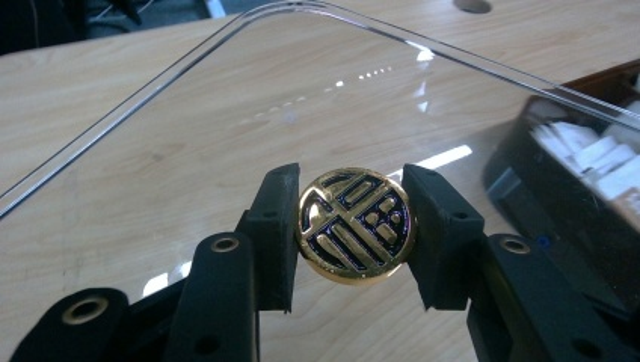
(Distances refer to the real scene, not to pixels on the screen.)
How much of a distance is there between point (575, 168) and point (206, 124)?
0.930 ft

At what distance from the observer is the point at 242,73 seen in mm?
327

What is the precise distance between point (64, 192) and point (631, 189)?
380 mm

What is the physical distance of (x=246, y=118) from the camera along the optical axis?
0.287 meters

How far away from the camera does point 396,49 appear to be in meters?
0.358

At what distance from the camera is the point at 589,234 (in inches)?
7.07

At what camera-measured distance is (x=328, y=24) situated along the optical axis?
386 millimetres

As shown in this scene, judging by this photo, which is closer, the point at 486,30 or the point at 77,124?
the point at 77,124

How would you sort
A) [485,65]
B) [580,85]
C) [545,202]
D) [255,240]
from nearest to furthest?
[255,240] → [545,202] → [580,85] → [485,65]

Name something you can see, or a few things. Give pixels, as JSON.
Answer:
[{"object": "round gold-and-black knob", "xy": [355, 225]}]

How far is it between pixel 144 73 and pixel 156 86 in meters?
0.028

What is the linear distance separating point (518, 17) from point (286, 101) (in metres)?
0.329

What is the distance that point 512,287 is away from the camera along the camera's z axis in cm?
5.9

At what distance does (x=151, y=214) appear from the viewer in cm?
22.7

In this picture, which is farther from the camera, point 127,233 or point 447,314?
point 127,233

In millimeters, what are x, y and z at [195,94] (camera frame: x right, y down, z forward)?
(-117, -82, 306)

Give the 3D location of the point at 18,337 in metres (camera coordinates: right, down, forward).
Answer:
(-0.165, 0.085, 0.179)

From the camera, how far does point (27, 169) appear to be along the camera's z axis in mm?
249
